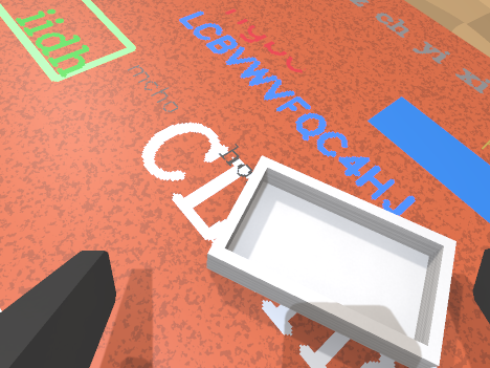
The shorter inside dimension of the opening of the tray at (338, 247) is 3.3 cm.
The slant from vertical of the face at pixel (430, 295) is 1 degree.
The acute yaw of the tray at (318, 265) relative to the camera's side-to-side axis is 25 degrees.
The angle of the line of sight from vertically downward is 32 degrees.
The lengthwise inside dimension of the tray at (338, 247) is 6.3 cm.
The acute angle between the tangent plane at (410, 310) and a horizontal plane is 0 degrees.
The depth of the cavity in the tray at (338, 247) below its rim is 0.9 cm.
